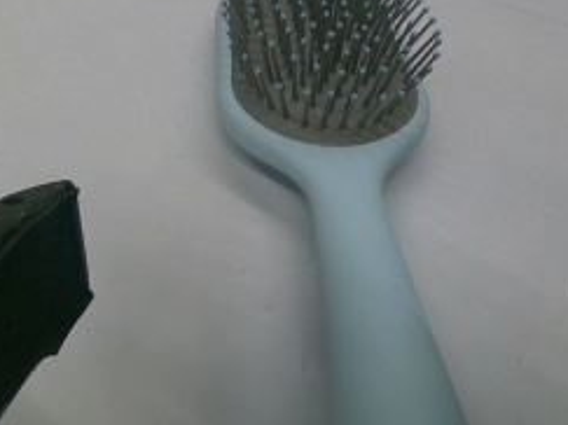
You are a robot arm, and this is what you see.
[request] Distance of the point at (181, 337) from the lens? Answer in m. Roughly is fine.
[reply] 0.13 m
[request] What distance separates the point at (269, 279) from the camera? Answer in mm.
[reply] 142 mm
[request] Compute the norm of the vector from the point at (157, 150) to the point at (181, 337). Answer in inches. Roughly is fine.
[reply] 3 in
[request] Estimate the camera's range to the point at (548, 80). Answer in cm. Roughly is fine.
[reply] 21 cm
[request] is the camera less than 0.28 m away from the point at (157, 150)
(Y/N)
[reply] Y
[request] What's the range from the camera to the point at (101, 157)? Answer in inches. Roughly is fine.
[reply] 7 in
